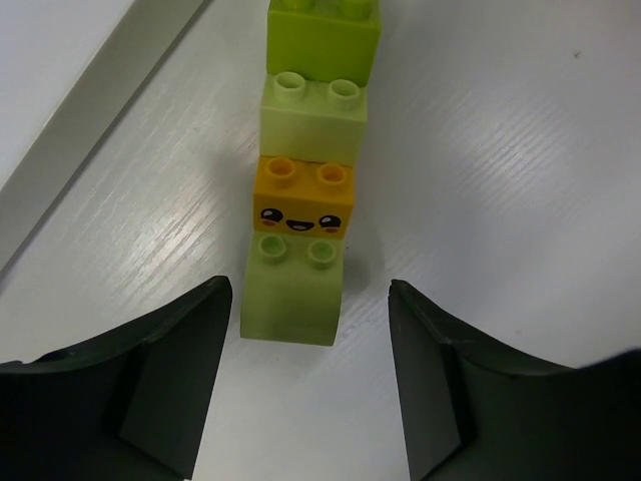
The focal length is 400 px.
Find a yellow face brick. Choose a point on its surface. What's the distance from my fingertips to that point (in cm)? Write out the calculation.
Where the fingertips would meet: at (304, 288), depth ≈ 14.9 cm
Yellow face brick: at (301, 197), depth ≈ 12.1 cm
Forward = object depth - fingertip depth = 12.1 - 14.9 = -2.8 cm
Right of the fingertips ≈ 0.0 cm
Down from the fingertips ≈ -3.1 cm
Distance = √(forward² + right² + down²) = √((-2.8)² + 0.0² + (-3.1)²) = 4.2 cm
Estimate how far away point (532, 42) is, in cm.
14.2
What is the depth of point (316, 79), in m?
0.119
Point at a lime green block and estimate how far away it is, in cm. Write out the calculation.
Position in the image: (324, 40)
Edges: (267, 43), (377, 43)
Span in the image = 377 - 267 = 110 px
Actual span ≈ 3.1 cm
Distance = focal length × actual span / span in the image = 400 × 3.1 / 110 = 11.3 cm
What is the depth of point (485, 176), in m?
0.156
